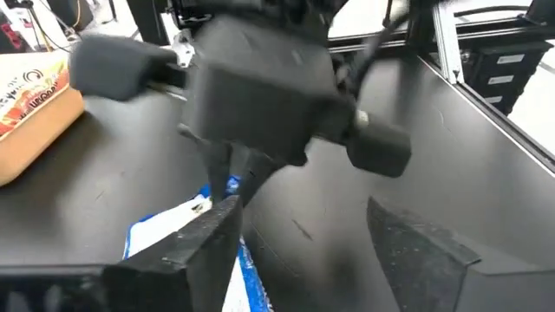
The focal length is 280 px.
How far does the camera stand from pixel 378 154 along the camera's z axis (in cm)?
14.9

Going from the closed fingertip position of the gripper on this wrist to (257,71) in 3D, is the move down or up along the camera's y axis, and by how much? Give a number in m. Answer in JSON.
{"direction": "up", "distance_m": 0.050}

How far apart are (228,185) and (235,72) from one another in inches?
3.77

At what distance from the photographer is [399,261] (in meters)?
0.08

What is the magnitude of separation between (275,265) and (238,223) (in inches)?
5.20

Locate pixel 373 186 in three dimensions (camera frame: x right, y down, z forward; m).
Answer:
(0.088, 0.027, 0.265)

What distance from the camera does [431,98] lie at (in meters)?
0.37

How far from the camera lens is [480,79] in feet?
1.72

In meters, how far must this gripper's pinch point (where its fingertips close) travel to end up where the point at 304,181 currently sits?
0.17

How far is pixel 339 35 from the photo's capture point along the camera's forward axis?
498 mm

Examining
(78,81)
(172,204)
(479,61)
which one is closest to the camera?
(78,81)

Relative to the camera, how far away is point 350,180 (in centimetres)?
27.3

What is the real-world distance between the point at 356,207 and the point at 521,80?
52.3 cm

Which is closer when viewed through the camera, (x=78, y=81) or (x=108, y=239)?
(x=78, y=81)

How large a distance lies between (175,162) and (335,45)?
34.1 cm

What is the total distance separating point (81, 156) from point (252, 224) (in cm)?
23.9

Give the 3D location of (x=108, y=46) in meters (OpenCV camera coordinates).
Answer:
(-0.078, -0.051, 0.127)

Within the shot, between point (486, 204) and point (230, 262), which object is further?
point (486, 204)

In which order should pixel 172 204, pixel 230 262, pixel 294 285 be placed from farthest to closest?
pixel 172 204 > pixel 294 285 > pixel 230 262

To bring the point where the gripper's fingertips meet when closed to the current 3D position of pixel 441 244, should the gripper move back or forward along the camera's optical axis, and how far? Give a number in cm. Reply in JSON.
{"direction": "back", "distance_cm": 4.3}

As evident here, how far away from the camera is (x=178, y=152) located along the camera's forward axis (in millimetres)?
327

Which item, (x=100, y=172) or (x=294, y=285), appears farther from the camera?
(x=100, y=172)

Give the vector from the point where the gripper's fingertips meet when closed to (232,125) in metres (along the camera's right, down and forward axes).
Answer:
(-0.029, -0.032, 0.002)

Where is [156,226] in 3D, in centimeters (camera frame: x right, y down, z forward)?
(-9.3, 5.1, 21.0)

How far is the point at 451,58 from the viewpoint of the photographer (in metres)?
0.41

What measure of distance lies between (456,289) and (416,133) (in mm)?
290

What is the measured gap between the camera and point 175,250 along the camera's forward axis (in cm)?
6.4
